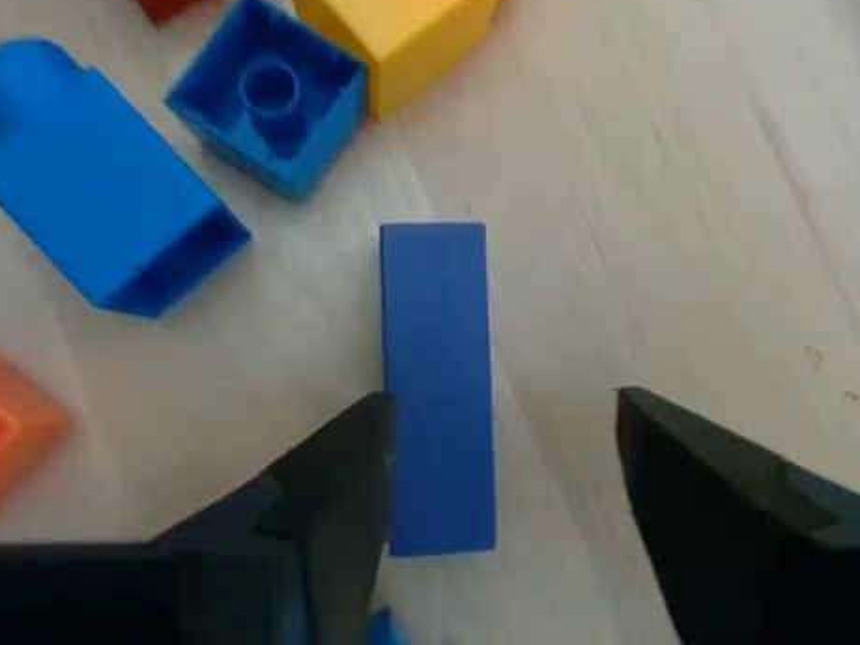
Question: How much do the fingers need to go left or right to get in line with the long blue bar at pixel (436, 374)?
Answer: left 1.2 centimeters

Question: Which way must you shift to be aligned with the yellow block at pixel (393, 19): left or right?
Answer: left

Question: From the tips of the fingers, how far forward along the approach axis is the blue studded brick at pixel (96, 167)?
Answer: about 2.2 centimeters

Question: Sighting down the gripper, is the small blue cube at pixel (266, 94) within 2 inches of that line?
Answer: no

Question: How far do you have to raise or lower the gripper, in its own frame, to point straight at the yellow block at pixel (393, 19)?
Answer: up 6.8 centimeters

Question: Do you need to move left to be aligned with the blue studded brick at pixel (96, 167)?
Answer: yes

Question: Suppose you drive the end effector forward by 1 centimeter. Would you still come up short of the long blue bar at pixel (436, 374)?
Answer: yes

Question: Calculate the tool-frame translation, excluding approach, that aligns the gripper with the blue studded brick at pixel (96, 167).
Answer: left 7.8 centimeters / up 4.1 centimeters

